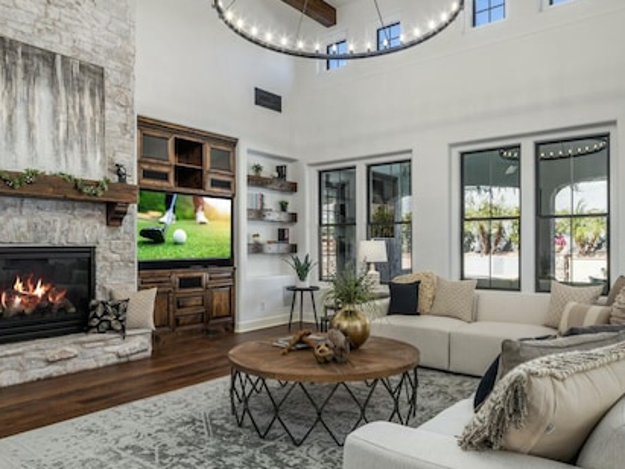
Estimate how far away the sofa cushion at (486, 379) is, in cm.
197.8
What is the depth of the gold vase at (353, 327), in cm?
340.2
